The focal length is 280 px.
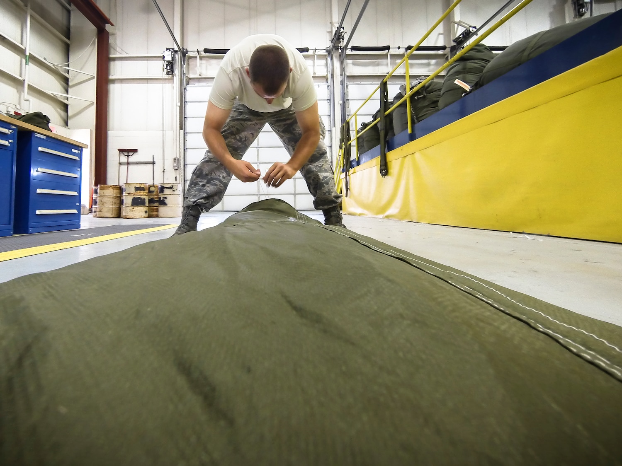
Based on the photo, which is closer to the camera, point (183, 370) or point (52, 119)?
point (183, 370)

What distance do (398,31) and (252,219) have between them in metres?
10.0

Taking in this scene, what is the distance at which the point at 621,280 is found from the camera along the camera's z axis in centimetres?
109

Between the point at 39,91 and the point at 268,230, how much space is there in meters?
9.07

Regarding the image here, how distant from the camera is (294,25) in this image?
8197 mm

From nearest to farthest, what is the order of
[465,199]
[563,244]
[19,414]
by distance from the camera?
[19,414] < [563,244] < [465,199]

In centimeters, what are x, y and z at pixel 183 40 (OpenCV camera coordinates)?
(-380, -564, 773)

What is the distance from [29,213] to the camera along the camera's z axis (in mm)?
2423

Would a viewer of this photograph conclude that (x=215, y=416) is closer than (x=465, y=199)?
Yes

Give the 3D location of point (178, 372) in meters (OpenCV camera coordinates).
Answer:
(-0.15, 0.15, 0.29)

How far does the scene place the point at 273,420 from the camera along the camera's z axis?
0.26m

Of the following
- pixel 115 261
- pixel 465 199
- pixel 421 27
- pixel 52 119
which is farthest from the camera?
pixel 421 27

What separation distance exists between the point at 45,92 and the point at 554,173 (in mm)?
9681

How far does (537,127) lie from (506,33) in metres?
9.60

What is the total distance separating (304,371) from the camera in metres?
0.31

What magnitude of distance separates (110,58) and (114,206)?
501cm

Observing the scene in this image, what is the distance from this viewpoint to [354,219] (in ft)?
14.7

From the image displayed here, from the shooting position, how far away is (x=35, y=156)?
2479 millimetres

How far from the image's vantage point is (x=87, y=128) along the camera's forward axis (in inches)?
270

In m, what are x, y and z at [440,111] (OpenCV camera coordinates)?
(1.33, -1.30, 3.22)

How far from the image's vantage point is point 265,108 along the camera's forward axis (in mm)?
1836

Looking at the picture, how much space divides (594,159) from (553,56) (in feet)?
2.51

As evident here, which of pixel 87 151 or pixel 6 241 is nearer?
pixel 6 241
